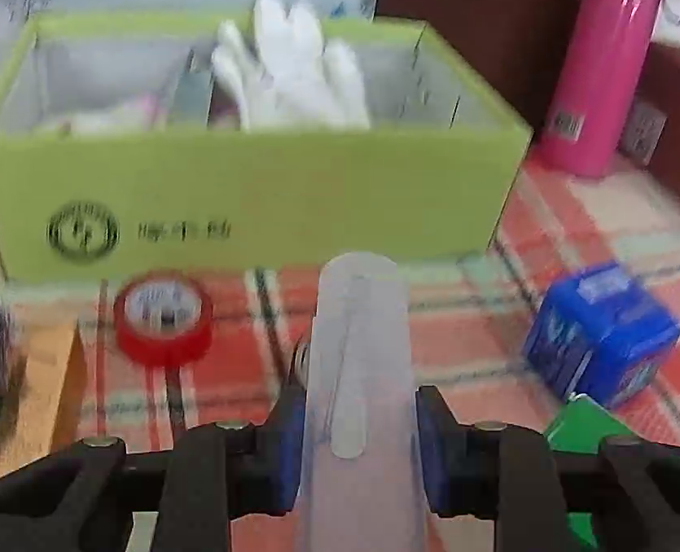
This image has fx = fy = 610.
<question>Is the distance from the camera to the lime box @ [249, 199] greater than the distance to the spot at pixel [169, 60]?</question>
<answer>No</answer>
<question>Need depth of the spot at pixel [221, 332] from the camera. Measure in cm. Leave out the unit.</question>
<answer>29.2</answer>
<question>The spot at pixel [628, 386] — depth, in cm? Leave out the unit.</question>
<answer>27.9</answer>
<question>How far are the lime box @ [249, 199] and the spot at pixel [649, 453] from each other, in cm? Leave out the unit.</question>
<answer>23.4</answer>
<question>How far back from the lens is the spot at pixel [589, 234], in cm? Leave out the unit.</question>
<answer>41.0</answer>
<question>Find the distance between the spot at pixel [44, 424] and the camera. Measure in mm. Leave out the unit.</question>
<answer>202</answer>
